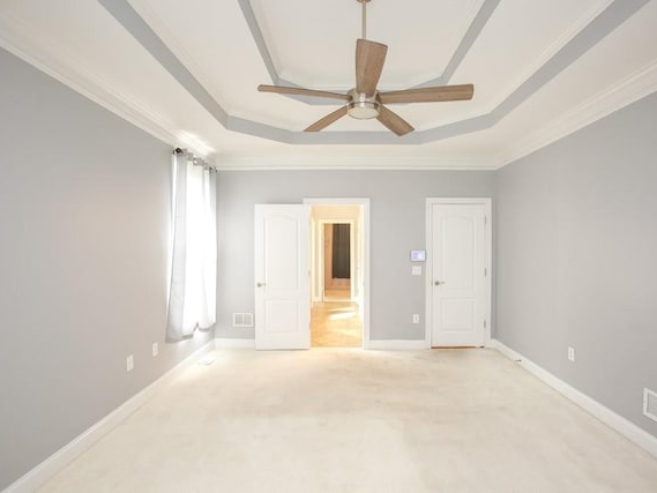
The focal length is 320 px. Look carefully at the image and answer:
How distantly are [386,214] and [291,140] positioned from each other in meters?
1.58

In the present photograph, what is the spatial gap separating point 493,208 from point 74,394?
4.76 metres

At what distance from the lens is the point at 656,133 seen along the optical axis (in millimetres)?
2131

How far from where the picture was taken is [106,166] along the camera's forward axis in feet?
8.24

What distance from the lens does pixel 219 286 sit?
176 inches

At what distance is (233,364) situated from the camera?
3.86 metres

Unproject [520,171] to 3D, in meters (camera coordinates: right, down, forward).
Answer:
(2.30, -0.90, 3.75)

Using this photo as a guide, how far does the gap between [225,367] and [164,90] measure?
291 centimetres

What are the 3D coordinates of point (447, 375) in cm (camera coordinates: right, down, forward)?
(131, 142, 345)

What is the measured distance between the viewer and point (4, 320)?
5.82 ft

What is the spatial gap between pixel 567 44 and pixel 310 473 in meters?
3.26

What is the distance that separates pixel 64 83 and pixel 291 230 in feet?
8.75

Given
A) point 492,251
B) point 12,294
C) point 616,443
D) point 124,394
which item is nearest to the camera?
point 12,294

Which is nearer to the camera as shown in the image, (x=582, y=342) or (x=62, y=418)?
(x=62, y=418)

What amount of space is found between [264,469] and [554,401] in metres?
2.61

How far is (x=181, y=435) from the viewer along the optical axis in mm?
2451

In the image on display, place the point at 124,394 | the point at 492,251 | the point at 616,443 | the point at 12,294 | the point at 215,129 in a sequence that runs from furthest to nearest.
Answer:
the point at 492,251
the point at 215,129
the point at 124,394
the point at 616,443
the point at 12,294

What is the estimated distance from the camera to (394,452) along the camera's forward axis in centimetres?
220

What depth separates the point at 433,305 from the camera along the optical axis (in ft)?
14.2

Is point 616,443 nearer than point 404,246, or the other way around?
point 616,443

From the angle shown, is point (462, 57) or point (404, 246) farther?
point (404, 246)

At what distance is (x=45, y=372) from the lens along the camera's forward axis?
2.01 meters

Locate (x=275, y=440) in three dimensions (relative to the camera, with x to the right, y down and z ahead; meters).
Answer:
(-0.39, 1.43, 2.36)
